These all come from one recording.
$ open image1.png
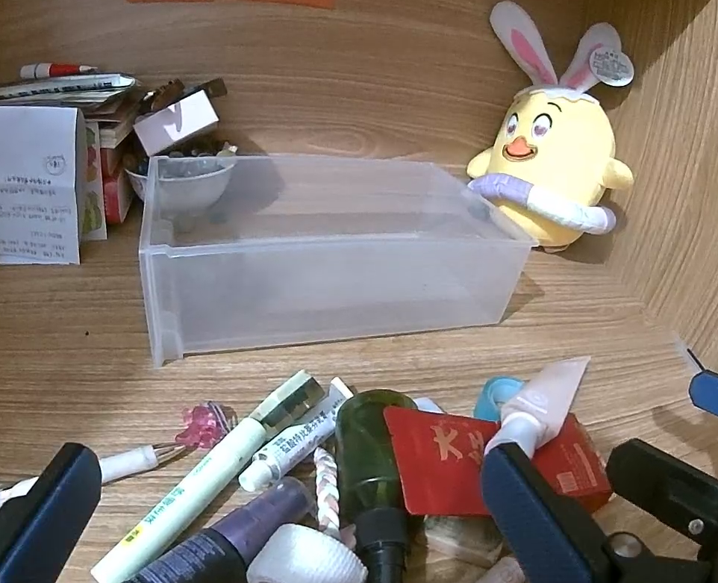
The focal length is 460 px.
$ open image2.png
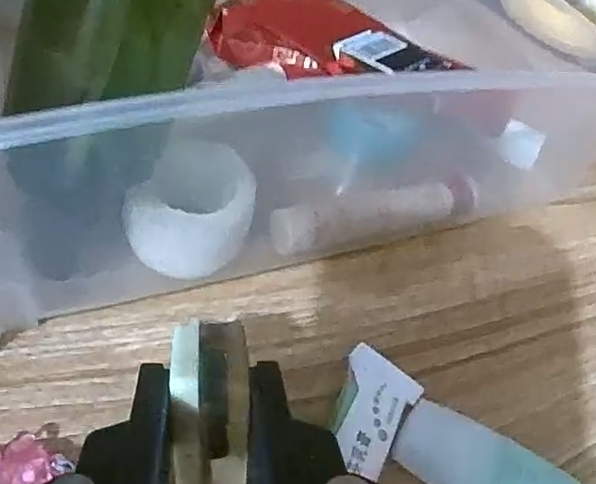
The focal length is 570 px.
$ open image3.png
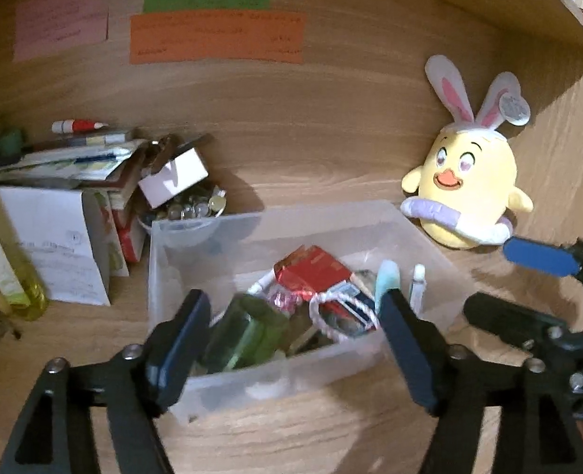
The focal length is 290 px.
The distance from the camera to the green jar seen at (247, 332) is 16.4 centimetres.
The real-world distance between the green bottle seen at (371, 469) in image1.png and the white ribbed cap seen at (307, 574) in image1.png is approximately 5.1 centimetres.
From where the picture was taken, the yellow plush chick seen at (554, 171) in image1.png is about 41.3 centimetres away.
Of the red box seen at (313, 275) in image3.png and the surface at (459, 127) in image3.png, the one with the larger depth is the surface at (459, 127) in image3.png.
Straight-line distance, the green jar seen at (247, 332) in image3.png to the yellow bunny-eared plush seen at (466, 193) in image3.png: 30.9 centimetres.
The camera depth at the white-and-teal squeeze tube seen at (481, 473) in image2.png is 13.9 centimetres.
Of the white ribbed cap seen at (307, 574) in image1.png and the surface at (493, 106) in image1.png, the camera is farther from the surface at (493, 106) in image1.png.
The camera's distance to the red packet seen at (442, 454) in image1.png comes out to 18.5 centimetres.
